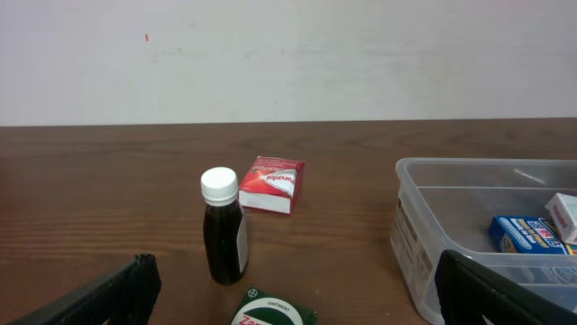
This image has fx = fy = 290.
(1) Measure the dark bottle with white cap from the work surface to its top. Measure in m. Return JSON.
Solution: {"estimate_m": 0.114}
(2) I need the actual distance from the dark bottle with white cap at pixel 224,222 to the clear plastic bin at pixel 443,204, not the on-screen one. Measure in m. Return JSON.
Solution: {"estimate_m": 0.240}
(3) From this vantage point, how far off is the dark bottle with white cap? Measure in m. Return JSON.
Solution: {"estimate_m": 0.249}
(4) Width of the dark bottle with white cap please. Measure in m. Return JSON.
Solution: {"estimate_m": 0.038}
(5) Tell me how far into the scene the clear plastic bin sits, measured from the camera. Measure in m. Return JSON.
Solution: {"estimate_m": 0.327}
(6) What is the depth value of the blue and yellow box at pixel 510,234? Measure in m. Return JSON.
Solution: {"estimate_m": 0.298}
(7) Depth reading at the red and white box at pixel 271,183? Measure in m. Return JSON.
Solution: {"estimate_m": 0.368}
